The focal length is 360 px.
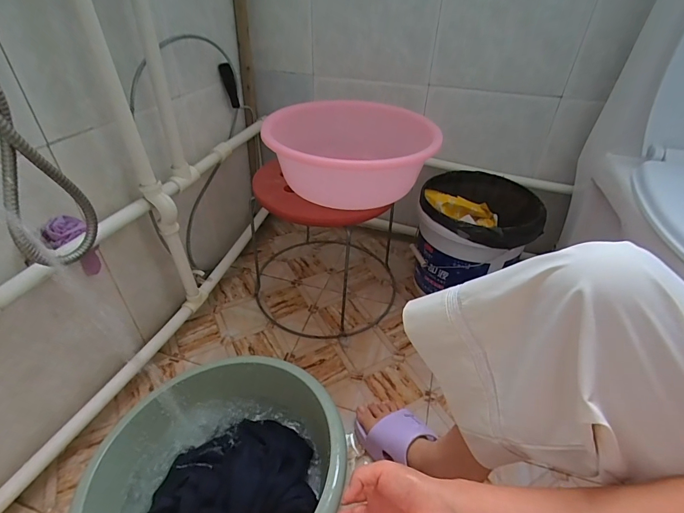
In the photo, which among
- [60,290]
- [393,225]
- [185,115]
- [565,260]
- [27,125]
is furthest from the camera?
[393,225]

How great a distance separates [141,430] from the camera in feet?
1.81

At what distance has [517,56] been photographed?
818 millimetres

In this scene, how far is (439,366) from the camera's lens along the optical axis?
1.503 ft

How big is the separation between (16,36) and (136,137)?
174 mm

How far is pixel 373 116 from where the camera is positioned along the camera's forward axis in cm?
78.6

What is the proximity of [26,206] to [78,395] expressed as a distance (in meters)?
0.33

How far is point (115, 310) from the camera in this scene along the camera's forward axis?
0.67m

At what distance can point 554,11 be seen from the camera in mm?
747

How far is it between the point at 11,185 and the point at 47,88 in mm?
178

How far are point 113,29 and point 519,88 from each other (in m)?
0.82

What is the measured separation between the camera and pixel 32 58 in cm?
47.6

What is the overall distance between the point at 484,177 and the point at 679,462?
0.73 m

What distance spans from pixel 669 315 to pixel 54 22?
2.448ft

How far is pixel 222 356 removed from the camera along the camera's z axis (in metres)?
0.77

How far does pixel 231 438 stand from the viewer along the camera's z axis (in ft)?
1.90

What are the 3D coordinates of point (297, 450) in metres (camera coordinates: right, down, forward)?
(-0.069, 0.298, 0.558)

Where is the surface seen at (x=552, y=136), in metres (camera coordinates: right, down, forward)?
(0.524, -0.298, 0.903)

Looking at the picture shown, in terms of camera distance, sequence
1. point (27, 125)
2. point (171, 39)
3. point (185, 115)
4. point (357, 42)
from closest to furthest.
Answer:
point (27, 125) → point (171, 39) → point (185, 115) → point (357, 42)

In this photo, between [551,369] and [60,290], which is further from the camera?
[60,290]

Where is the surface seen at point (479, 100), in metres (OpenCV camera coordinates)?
(0.326, -0.370, 0.859)

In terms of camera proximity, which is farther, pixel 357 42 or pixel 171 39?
pixel 357 42

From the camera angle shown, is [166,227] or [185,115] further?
[185,115]
